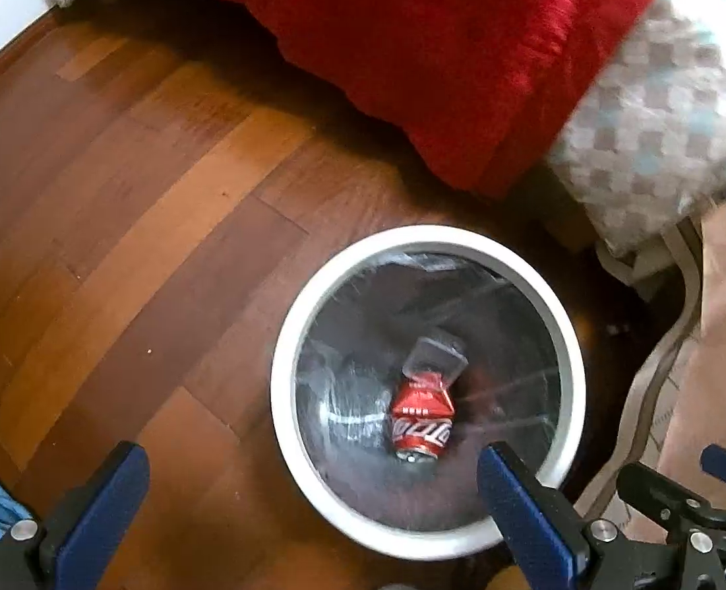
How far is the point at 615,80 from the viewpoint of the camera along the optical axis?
34.1 cm

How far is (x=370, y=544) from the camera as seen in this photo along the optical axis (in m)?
0.239

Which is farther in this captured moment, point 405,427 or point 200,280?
point 200,280

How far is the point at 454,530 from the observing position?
263 millimetres

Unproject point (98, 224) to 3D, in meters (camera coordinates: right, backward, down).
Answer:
(-0.443, -0.575, -0.131)

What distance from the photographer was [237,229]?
0.600 m

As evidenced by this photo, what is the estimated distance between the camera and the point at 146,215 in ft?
1.937

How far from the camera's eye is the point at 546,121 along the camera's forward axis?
42.5 centimetres

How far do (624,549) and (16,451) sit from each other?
73.9 centimetres

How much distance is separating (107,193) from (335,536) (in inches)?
26.46

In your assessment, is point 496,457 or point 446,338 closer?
point 496,457

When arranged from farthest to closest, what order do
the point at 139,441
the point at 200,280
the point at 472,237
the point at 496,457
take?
the point at 200,280, the point at 139,441, the point at 472,237, the point at 496,457

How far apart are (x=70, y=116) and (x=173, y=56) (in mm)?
265

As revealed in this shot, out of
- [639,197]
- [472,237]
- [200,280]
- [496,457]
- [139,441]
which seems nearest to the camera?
[496,457]

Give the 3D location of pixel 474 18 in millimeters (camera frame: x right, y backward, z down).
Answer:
(137, -371, -315)

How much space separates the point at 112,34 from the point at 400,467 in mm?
1165

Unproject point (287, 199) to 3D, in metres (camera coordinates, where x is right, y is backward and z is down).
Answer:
(-0.118, -0.626, -0.153)

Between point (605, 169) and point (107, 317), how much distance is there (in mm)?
719

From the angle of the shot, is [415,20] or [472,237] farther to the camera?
[415,20]

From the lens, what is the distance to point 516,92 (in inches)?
16.00

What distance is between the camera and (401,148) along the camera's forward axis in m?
0.684

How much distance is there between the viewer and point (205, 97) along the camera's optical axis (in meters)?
0.684

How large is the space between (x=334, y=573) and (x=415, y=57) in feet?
2.283
